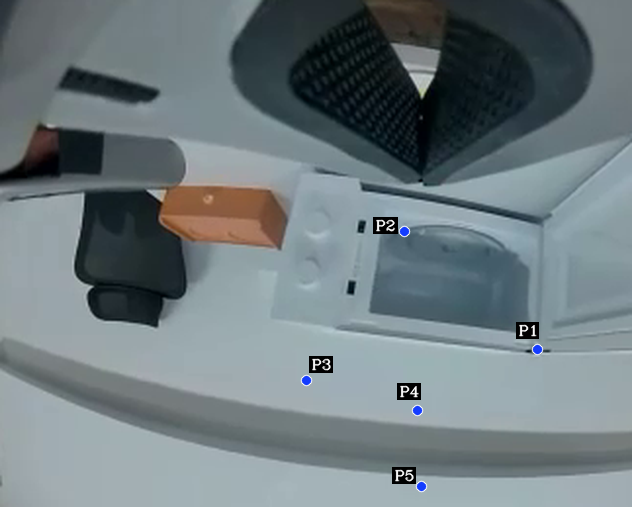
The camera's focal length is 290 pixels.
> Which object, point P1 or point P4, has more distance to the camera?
point P4
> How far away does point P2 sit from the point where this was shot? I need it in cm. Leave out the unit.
55.8
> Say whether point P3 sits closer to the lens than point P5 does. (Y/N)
N
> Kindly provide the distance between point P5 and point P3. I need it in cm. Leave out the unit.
62.1
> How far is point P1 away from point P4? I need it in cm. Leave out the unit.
81.6
